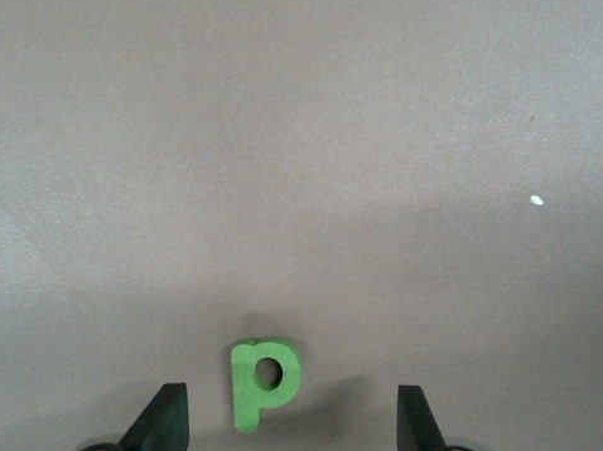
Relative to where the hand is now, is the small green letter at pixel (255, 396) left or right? left
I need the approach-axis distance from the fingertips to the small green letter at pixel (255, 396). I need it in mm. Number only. 10
